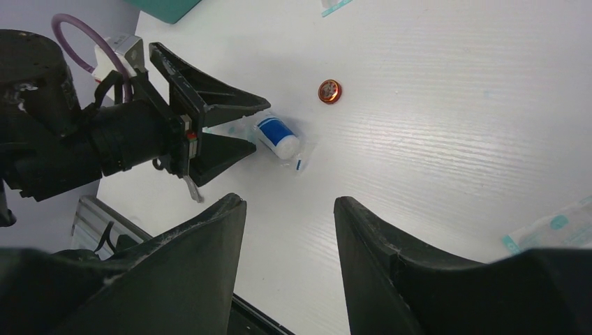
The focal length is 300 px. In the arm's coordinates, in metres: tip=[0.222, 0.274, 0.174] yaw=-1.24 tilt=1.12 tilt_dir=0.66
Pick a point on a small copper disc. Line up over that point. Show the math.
Small copper disc: pixel (329, 90)
Going straight down, the gripper lands at: (389, 206)
Error right in the picture: about -0.056 m
Error up in the picture: about 0.126 m
Picture right, in the arm's axes = (cos(yaw), sin(yaw)) = (cos(-1.24), sin(-1.24)) = (0.325, -0.946)
Picture up, in the arm's axes = (-sin(yaw), cos(yaw)) = (0.946, 0.325)
Move = error right * picture right + error up * picture up = -0.056 * (0.325, -0.946) + 0.126 * (0.946, 0.325) = (0.101, 0.094) m
Goal = tip + move = (0.222, 0.274) + (0.101, 0.094) = (0.323, 0.368) m
Length of the move = sqrt(0.101^2 + 0.094^2) = 0.138 m
Lined up before the move (within 0.02 m)? 0.138 >= 0.02, so no
